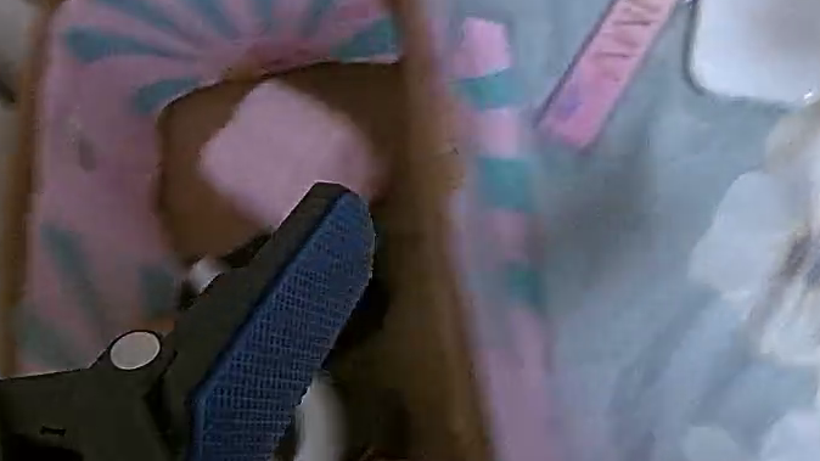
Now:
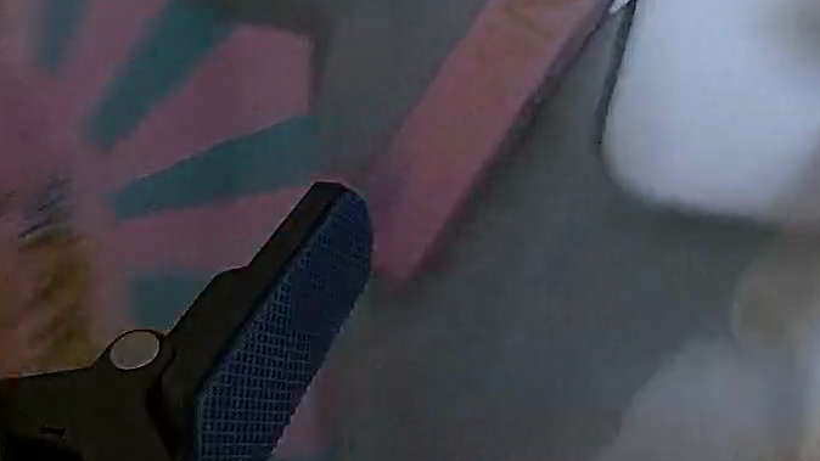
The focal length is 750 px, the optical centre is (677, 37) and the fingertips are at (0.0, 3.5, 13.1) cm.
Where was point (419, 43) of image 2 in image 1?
[578, 21]
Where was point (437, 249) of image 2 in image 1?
[599, 131]
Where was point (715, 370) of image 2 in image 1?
[760, 186]
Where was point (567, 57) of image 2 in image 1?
[665, 25]
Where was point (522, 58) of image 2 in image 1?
[641, 27]
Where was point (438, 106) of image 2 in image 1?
[595, 54]
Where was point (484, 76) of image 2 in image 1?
[620, 36]
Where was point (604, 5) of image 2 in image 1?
out of view
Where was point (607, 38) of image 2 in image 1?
[684, 14]
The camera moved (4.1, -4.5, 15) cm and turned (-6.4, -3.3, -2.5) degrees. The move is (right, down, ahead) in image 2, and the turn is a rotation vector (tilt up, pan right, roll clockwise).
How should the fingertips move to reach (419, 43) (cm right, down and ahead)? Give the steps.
In image 1: (578, 21)
Lens distortion: small
Without the rotation = (578, 21) rotated by (6.4, 3.3, 2.5) degrees = (624, -66)
Shift in x = 624 - 419 = 205 px
Pixels from centre = 624 - 677 = -53 px
Depth = (focal length * move right - pixels from centre * move ahead) / shift = (750 * 4.1 - (-53) * 15) / 205 = (3075 - (-795)) / 205 = 3870 / 205 = 18.9 cm
Right of the camera ≈ -6.8 cm
Down from the camera ≈ 0.1 cm
Offset = (right, down, depth) - fingertips = (-6.8, 0.1, 18.9) - (0.0, 3.5, 13.1) = (-6.8, -3.4, 5.8) cm
Between the fingers? no
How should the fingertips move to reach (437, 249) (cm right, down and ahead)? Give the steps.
In image 1: (599, 131)
Lens distortion: large, but it mostly cancels out here
Without the rotation = (599, 131) rotated by (6.4, 3.3, 2.5) degrees = (641, 44)
Shift in y = 44 - 249 = -205 px
Pixels from centre = 44 - 37 = 7 px
Depth = (focal length * move down - pixels from centre * move ahead) / shift = (750 * (-4.5) - 7 * 15) / (-205) = (-3375 - 105) / (-205) = -3480 / (-205) = 17.0 cm
Right of the camera ≈ -5.8 cm
Down from the camera ≈ 5.1 cm
Offset = (right, down, depth) - fingertips = (-5.8, 5.1, 17.0) - (0.0, 3.5, 13.1) = (-5.8, 1.6, 3.9) cm
Between the fingers? no
